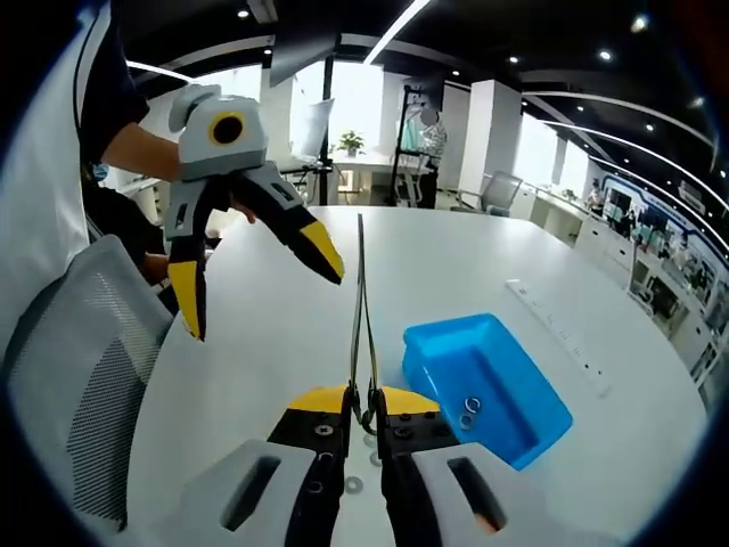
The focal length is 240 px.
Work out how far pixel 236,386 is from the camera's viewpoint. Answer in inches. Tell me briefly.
Seen from the camera, pixel 236,386 lies at a depth of 8.0 inches.

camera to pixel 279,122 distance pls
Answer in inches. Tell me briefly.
From where the picture was taken, pixel 279,122 is about 132.3 inches away.

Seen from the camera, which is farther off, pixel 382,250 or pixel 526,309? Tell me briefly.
Looking at pixel 382,250 and pixel 526,309, the one further back is pixel 382,250.

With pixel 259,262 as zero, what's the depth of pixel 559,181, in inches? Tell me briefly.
From the camera, pixel 559,181 is more distant than pixel 259,262 by 137.3 inches.

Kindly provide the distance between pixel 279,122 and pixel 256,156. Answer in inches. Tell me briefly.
Pixel 279,122 and pixel 256,156 are 171.8 inches apart.

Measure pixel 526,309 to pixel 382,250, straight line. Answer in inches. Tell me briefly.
Pixel 382,250 lies at a distance from pixel 526,309 of about 12.0 inches.

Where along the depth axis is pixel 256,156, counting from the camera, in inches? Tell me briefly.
The depth of pixel 256,156 is 6.6 inches.

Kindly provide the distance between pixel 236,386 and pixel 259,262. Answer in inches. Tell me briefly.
A straight line from pixel 236,386 to pixel 259,262 would be 10.0 inches long.

